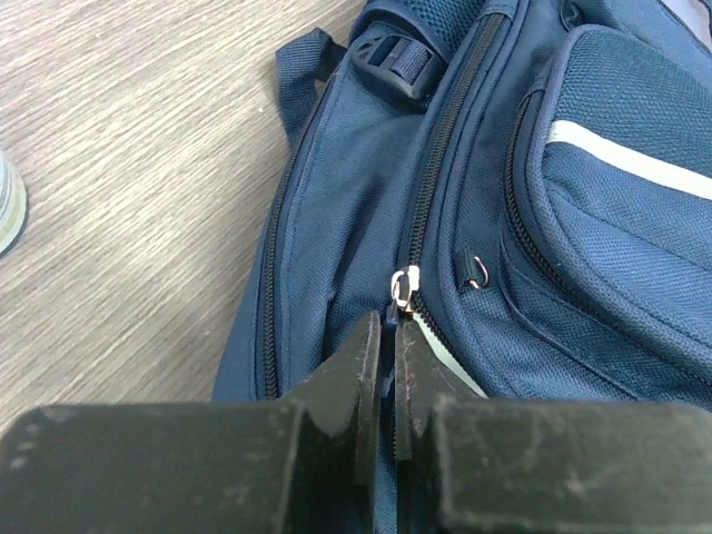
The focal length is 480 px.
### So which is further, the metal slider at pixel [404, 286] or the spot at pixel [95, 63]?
spot at pixel [95, 63]

